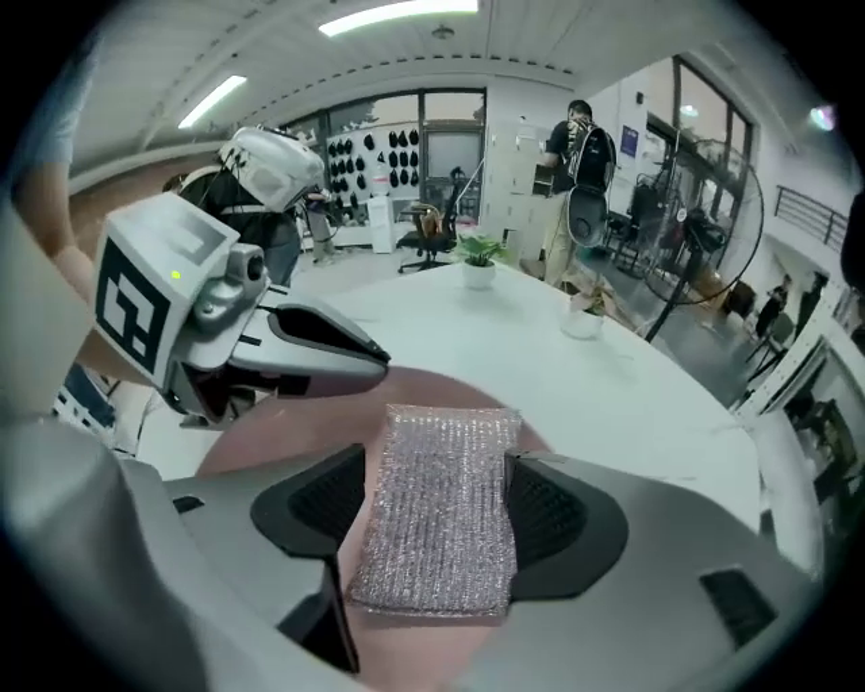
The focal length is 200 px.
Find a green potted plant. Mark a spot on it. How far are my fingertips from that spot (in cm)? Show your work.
Where the fingertips would meet: at (422, 442), depth ≈ 10.7 cm
Green potted plant: at (479, 250), depth ≈ 31.2 cm
Forward = object depth - fingertip depth = 31.2 - 10.7 = 20.5 cm
Right of the fingertips ≈ 8.0 cm
Down from the fingertips ≈ -21.2 cm
Total distance = √(forward² + right² + down²) = √(20.5² + 8.0² + (-21.2)²) = 30.6 cm
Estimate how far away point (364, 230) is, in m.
2.906
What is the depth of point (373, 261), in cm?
261.8
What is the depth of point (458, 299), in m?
0.322
